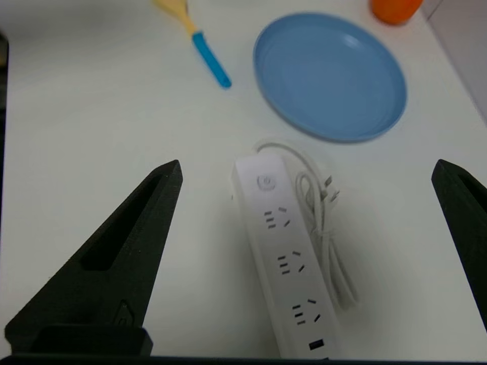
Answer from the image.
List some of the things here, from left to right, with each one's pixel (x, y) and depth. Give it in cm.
- white power strip: [304, 322], 27.0 cm
- blue plate: [329, 77], 43.5 cm

